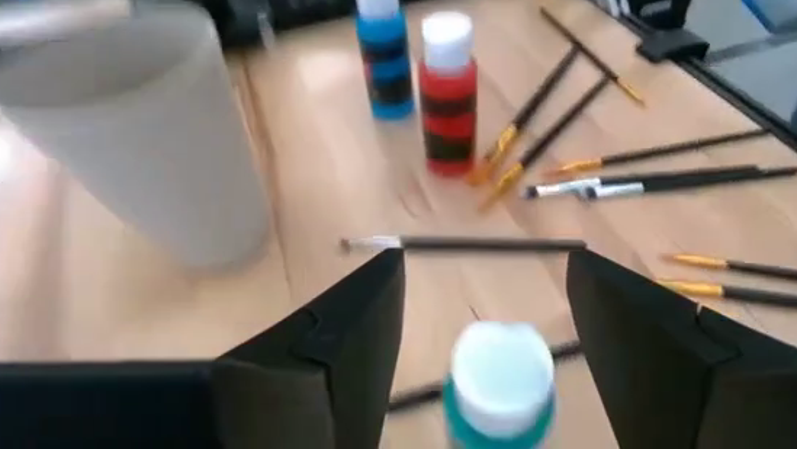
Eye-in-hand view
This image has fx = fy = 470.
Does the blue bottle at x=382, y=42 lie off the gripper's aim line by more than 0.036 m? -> yes
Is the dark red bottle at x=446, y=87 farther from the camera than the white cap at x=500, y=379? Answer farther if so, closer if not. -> farther
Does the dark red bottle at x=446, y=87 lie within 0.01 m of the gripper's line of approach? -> no
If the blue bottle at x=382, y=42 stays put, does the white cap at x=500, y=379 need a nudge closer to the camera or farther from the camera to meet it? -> farther
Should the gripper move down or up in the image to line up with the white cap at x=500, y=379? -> down
